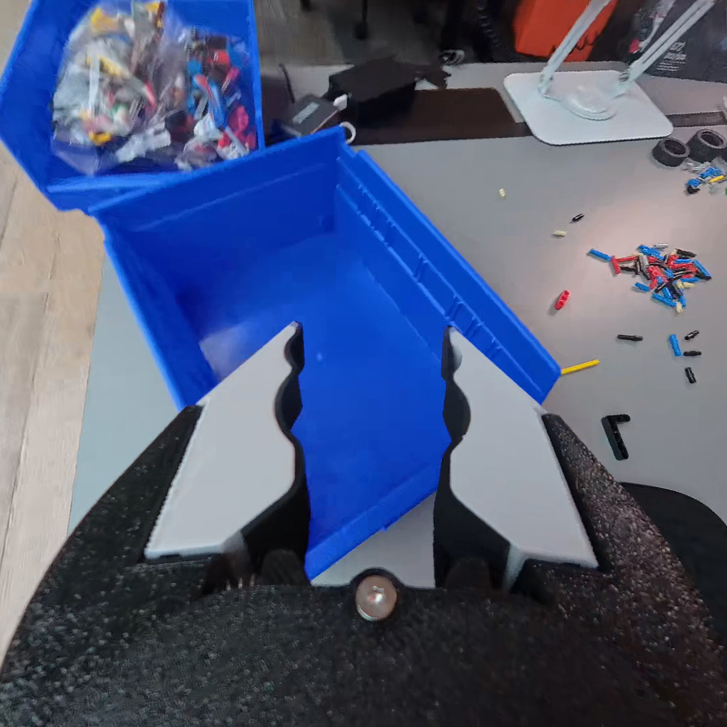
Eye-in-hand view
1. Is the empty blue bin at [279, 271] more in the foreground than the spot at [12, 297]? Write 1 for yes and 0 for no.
1
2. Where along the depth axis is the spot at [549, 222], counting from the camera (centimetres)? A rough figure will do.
43 cm
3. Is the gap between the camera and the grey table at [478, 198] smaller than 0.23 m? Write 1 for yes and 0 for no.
0
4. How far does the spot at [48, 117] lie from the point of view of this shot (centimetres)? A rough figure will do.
36 cm
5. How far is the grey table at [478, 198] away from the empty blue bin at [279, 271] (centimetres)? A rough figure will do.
26 cm
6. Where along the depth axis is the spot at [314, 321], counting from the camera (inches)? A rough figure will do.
14 in
